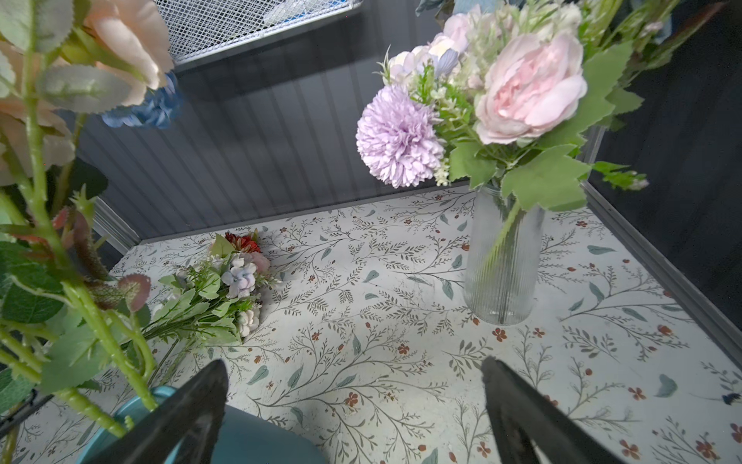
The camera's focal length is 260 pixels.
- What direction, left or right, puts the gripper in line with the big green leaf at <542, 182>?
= right
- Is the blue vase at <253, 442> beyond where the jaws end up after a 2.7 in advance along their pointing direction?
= nope
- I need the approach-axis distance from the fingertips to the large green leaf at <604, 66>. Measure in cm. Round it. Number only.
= 10
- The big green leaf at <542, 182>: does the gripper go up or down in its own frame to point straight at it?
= up
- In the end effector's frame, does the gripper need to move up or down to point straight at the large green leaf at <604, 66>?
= up
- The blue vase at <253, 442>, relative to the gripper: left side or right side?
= left
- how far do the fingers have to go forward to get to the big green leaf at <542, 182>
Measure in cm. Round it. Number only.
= 9
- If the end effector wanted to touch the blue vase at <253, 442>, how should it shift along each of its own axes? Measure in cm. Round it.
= left by 8, then down by 14, then forward by 5
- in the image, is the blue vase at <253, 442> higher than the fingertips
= nope
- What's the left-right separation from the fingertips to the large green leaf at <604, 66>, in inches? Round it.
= right by 5
